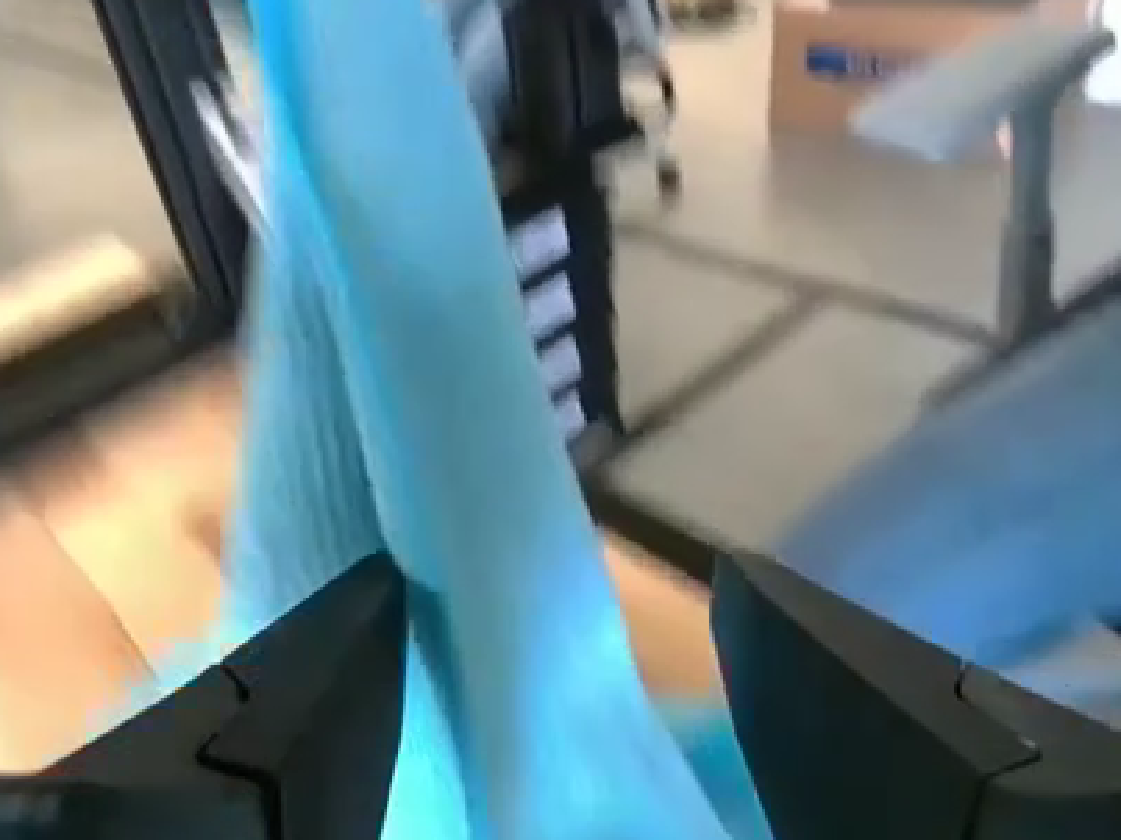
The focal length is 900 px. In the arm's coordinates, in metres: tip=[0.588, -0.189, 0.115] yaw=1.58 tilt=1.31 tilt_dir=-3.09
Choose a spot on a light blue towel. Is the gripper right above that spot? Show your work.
Light blue towel: pixel (460, 510)
Where the gripper would land: (576, 596)
Gap right in the image ≈ -0.011 m
Gap up in the image ≈ 0.002 m
Image right, in the arm's axes = (cos(yaw), sin(yaw)) = (cos(1.58), sin(1.58)) = (-0.009, 1.000)
Image up, in the arm's axes = (-sin(yaw), cos(yaw)) = (-1.000, -0.009)
Move = gap right × image right + gap up × image up = -0.011 × (-0.009, 1.000) + 0.002 × (-1.000, -0.009) = (-0.002, -0.011) m
Goal = tip + move = (0.588, -0.189) + (-0.002, -0.011) = (0.586, -0.200) m
Distance to move = √((-0.002)² + (-0.011)²) = 0.011 m
Lined up (within 0.02 m)? 0.011 < 0.02, so yes
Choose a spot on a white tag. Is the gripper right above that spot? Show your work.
White tag: pixel (538, 237)
Where the gripper would land: (576, 596)
Gap right in the image ≈ -0.003 m
Gap up in the image ≈ 0.405 m
Image right, in the arm's axes = (cos(yaw), sin(yaw)) = (cos(1.58), sin(1.58)) = (-0.009, 1.000)
Image up, in the arm's axes = (-sin(yaw), cos(yaw)) = (-1.000, -0.009)
Move = gap right × image right + gap up × image up = -0.003 × (-0.009, 1.000) + 0.405 × (-1.000, -0.009) = (-0.405, -0.007) m
Goal = tip + move = (0.588, -0.189) + (-0.405, -0.007) = (0.183, -0.196) m
Distance to move = √((-0.405)² + (-0.007)²) = 0.405 m
Lined up (within 0.02 m)? 0.405 ≥ 0.02, so no
